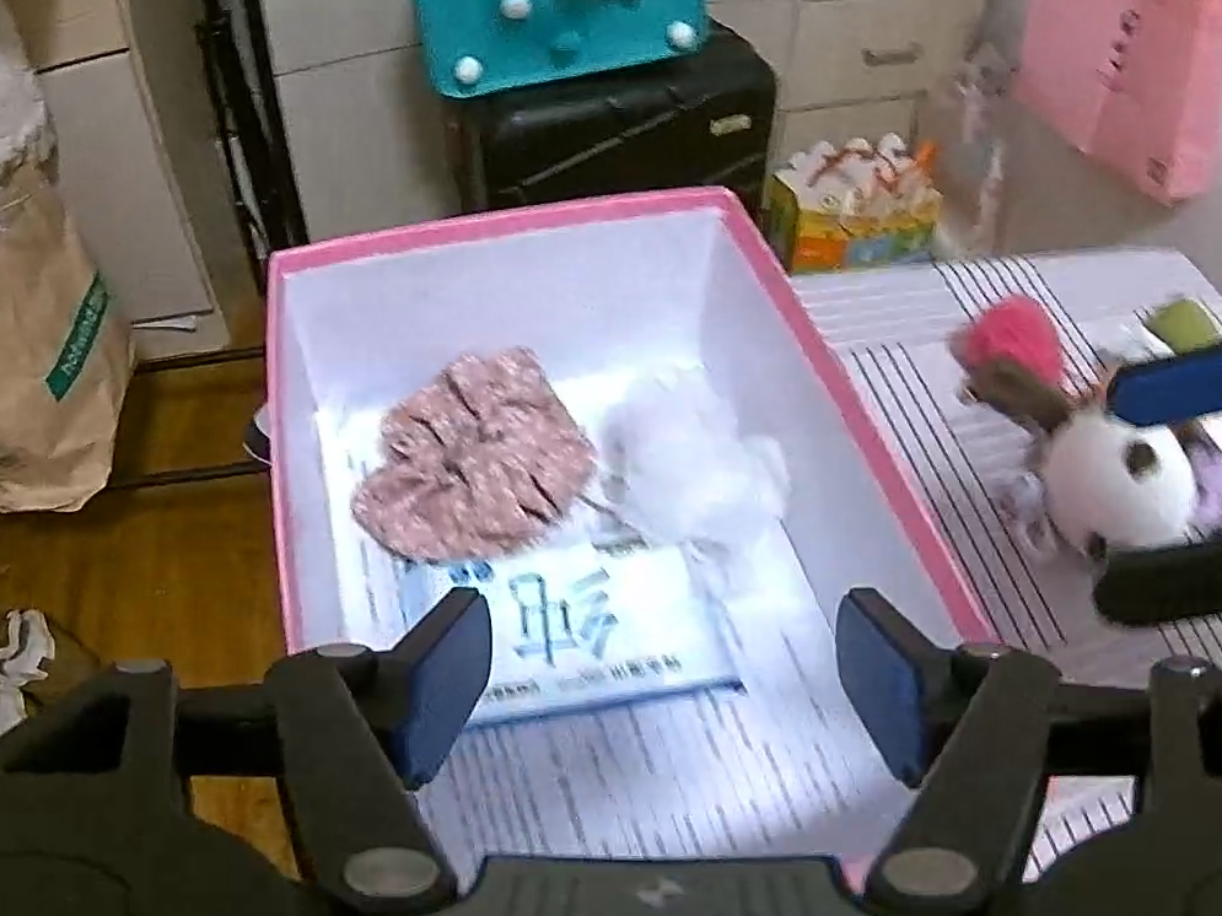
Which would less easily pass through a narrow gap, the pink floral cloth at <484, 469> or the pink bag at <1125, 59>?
The pink bag
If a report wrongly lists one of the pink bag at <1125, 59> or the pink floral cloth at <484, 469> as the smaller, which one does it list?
The pink bag
